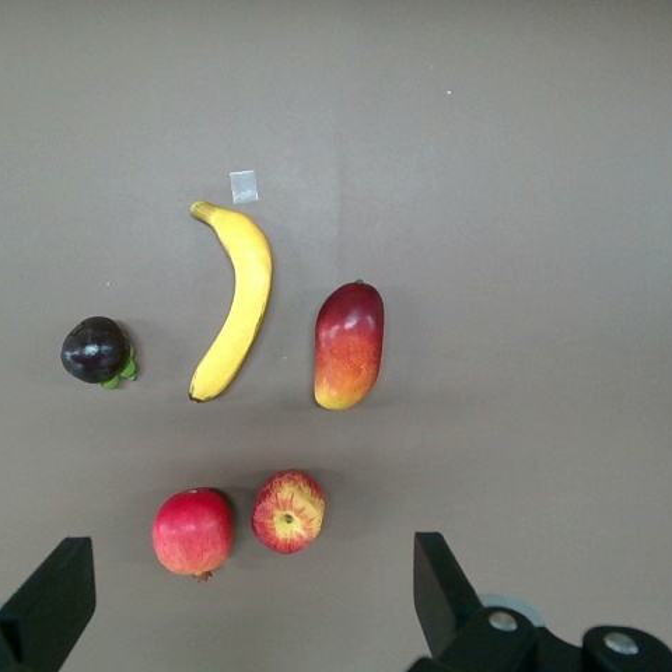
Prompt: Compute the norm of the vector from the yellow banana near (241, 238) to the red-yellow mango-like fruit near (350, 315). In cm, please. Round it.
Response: 12

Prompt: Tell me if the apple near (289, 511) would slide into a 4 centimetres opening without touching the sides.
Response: No

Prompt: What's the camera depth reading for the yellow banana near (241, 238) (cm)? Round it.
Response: 50

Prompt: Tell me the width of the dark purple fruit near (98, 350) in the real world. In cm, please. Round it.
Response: 6

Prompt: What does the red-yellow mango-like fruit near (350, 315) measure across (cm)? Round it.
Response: 6

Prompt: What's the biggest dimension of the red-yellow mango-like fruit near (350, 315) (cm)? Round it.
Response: 12

